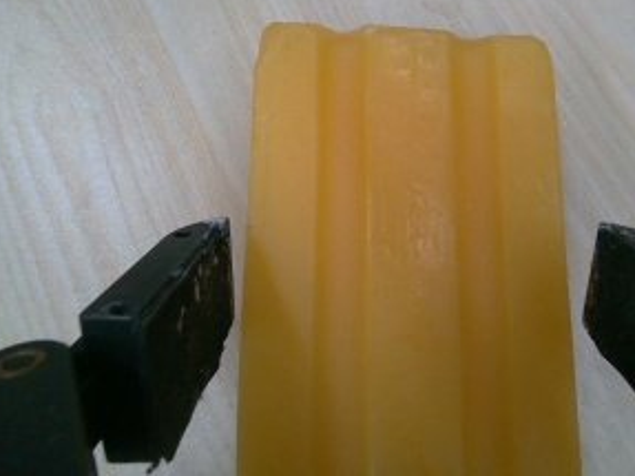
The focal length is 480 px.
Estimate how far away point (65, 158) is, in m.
0.130
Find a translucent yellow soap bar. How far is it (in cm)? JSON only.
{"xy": [406, 373], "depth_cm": 10.0}
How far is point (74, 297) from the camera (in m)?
0.125
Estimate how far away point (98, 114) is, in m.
0.133
